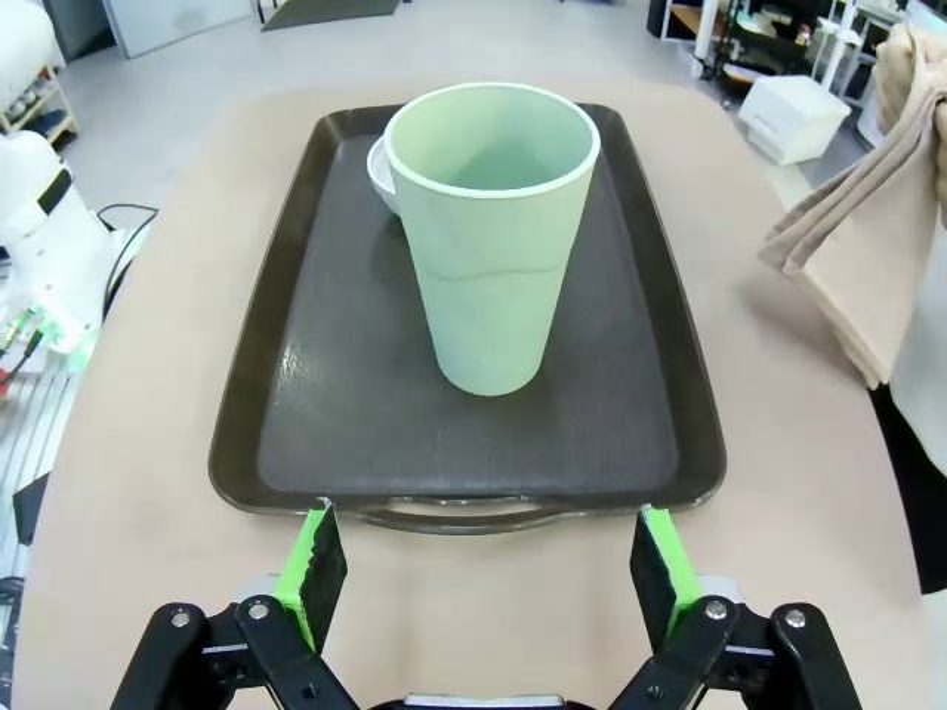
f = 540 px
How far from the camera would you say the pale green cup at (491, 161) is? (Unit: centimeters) 24.7 centimeters, roughly.
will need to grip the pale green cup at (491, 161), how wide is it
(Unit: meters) Somewhere near 0.074 meters.
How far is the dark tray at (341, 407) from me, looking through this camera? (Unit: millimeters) That's 313 millimeters.
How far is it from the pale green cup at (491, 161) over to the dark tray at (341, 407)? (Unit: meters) It's about 0.165 meters.
